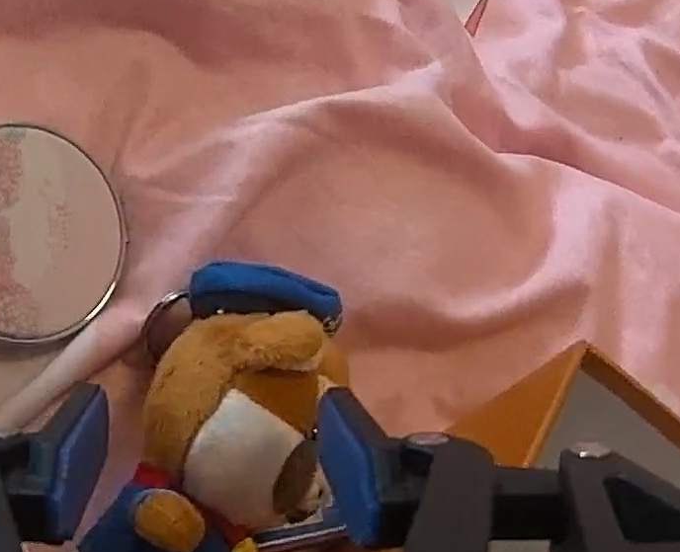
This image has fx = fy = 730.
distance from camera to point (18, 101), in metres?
Its depth is about 0.24 m.
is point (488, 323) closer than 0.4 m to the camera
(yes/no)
Yes
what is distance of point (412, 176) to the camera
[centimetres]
About 28 cm from the camera.
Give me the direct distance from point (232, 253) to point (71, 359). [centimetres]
Just about 7 cm.
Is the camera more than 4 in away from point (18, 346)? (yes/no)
Yes
